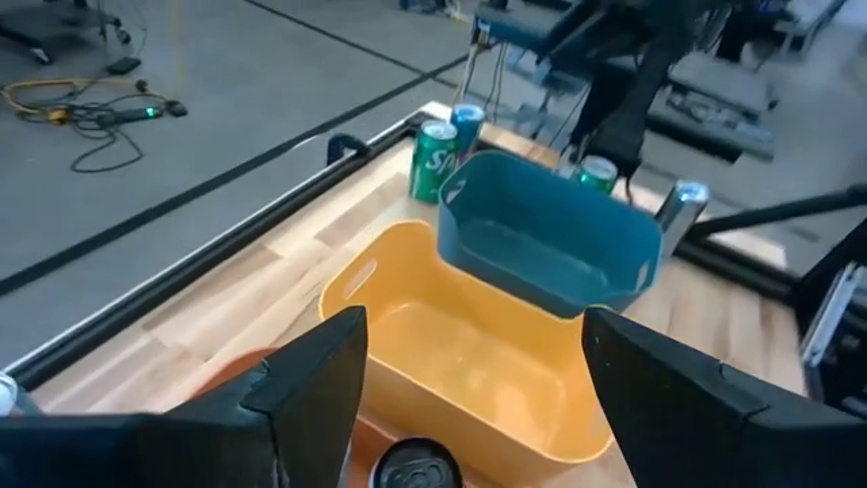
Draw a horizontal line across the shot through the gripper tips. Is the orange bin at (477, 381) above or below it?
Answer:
In the shot, the orange bin at (477, 381) is below the gripper tips.
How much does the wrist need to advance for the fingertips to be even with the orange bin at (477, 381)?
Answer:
31.2 cm or so.
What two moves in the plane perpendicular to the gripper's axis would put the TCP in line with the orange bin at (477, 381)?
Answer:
Go 3.3 cm to the right and 25.1 cm down.
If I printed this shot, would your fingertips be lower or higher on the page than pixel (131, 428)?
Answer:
The fingertips are higher in the shot.
